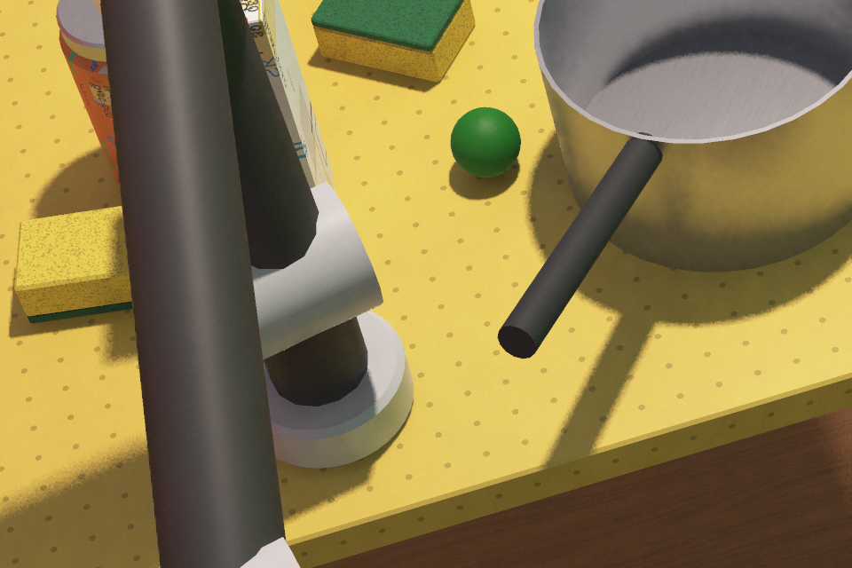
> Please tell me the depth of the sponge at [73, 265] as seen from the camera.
The sponge at [73, 265] has a depth from the camera of 1.63 m.
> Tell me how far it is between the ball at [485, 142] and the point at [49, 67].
The vector from the ball at [485, 142] to the point at [49, 67] has a length of 0.34 m.
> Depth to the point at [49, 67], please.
Seen from the camera, the point at [49, 67] lies at a depth of 1.80 m.
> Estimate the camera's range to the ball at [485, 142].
Relative to the camera, the ball at [485, 142] sits at a depth of 1.63 m.
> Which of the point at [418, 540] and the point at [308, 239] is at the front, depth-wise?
Between the point at [418, 540] and the point at [308, 239], the one closer to the camera is the point at [308, 239].
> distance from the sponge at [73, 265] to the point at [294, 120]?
From the sponge at [73, 265] to the point at [294, 120] it is 0.18 m.
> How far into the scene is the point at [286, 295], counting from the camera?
The camera is separated from the point at [286, 295] by 1.45 m.
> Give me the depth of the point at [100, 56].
Relative to the camera, the point at [100, 56] sits at a depth of 1.60 m.
